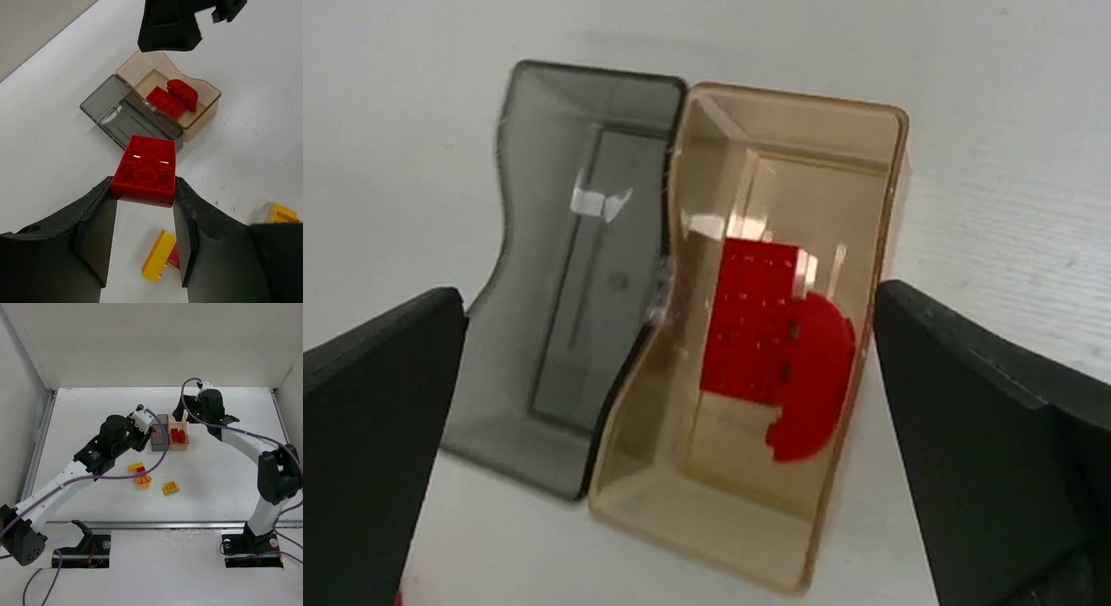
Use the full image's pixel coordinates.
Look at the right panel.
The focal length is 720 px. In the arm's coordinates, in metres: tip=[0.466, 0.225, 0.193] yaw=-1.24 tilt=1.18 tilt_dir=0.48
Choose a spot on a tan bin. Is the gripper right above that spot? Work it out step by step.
Tan bin: at (834, 140)
Where the gripper would land: (796, 346)
Offset right in the image ≈ 0.021 m
Offset up in the image ≈ 0.074 m
Image right, in the arm's axes = (cos(yaw), sin(yaw)) = (cos(-1.24), sin(-1.24)) = (0.325, -0.946)
Image up, in the arm's axes = (-sin(yaw), cos(yaw)) = (0.946, 0.325)
Move = offset right · image right + offset up · image up = 0.021 · (0.325, -0.946) + 0.074 · (0.946, 0.325) = (0.077, 0.004) m
New position = tip + move = (0.466, 0.225) + (0.077, 0.004) = (0.543, 0.229) m
Length of the move = √(0.077² + 0.004²) = 0.077 m
Lined up (within 0.02 m)? 0.077 ≥ 0.02, so no
